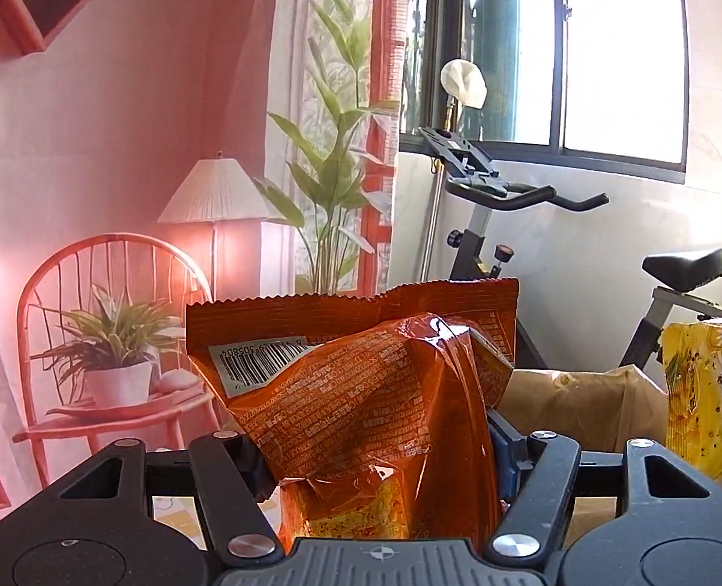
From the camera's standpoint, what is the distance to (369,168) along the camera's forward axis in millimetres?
1055

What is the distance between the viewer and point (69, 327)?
2.220 ft

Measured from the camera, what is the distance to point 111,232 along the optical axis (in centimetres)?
69.8

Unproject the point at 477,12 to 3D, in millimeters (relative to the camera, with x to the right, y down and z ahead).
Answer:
(491, -1233, 1642)

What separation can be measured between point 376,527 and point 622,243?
132.0 centimetres

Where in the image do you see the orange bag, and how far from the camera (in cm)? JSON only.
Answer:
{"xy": [368, 400], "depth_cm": 11.9}

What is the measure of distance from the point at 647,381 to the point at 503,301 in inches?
13.54

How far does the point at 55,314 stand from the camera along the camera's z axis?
2.148 feet

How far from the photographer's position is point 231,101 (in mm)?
784

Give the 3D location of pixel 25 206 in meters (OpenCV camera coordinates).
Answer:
(-0.554, -0.147, 0.578)

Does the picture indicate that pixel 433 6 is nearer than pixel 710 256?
No

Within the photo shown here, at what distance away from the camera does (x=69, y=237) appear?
645mm

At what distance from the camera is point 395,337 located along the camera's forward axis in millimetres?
131

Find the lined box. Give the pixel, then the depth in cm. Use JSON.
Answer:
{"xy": [584, 400], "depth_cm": 42.8}

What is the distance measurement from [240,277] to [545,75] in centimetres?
131.8

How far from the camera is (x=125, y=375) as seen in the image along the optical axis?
2.514 feet

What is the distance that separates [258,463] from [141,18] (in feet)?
2.693

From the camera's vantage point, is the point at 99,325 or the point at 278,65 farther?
the point at 278,65
